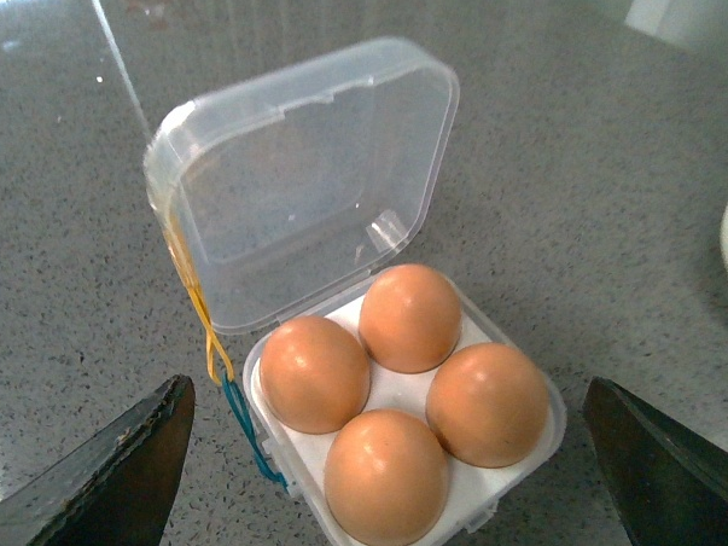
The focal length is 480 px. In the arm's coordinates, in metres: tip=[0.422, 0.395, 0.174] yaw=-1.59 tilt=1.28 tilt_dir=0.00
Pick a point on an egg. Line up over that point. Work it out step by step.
Egg: pixel (385, 483)
Going straight down, the gripper lands at: (375, 479)
Offset right in the image ≈ 0.003 m
Offset up in the image ≈ -0.002 m
Image right, in the arm's axes = (cos(yaw), sin(yaw)) = (cos(-1.59), sin(-1.59)) = (-0.019, -1.000)
Image up, in the arm's axes = (-sin(yaw), cos(yaw)) = (1.000, -0.019)
Move = offset right × image right + offset up × image up = 0.003 × (-0.019, -1.000) + (-0.002) × (1.000, -0.019) = (-0.002, -0.003) m
New position = tip + move = (0.422, 0.395) + (-0.002, -0.003) = (0.420, 0.392) m
Length of the move = √((-0.002)² + (-0.003)²) = 0.004 m
Lined up before the move (within 0.02 m)? 0.004 < 0.02, so yes
